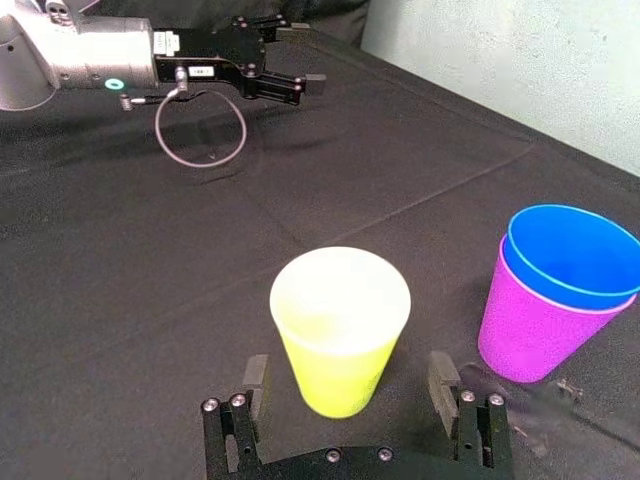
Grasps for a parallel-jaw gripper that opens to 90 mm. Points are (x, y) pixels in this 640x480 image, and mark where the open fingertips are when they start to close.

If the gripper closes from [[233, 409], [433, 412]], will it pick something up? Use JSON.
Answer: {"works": false, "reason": "slips"}

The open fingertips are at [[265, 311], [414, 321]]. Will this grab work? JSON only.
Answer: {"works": true}

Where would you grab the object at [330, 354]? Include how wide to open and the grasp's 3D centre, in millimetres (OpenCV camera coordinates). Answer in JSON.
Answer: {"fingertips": [[254, 331], [422, 342]], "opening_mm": 86, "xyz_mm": [7, 46, 201]}

